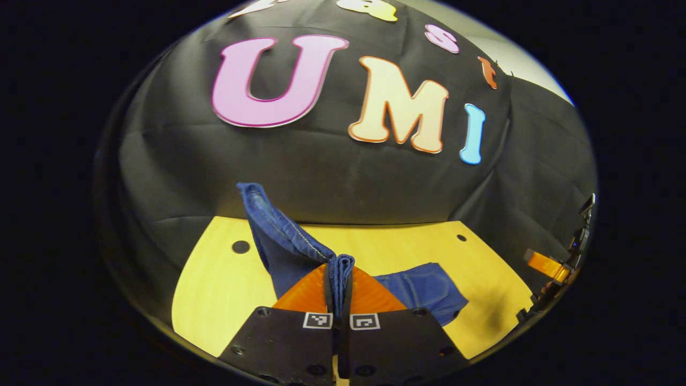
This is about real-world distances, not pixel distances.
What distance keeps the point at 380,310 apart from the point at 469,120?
0.739 m

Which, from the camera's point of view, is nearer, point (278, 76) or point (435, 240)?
point (278, 76)

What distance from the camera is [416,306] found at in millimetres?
292

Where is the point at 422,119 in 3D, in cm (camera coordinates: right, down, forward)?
(23.8, -26.2, 42.9)

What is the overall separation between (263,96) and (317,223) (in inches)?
18.23

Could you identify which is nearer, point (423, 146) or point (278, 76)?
point (278, 76)

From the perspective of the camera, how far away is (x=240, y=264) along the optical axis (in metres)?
0.353

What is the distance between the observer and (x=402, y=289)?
1.148 feet

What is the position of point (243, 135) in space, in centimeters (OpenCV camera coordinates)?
(-24.3, -16.9, 34.6)

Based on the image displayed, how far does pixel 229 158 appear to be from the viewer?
368 mm

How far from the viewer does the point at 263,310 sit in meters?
0.060

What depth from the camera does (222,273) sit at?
0.304 metres

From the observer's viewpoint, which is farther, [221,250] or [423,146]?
[423,146]

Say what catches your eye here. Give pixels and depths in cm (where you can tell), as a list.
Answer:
- stitched hem [278,222]
- yellow wooden table [220,284]: 26.9 cm

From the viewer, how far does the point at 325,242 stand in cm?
51.0

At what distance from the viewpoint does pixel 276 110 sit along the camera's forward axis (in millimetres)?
328

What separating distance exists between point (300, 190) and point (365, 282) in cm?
39.9

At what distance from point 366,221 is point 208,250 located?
53.0 cm
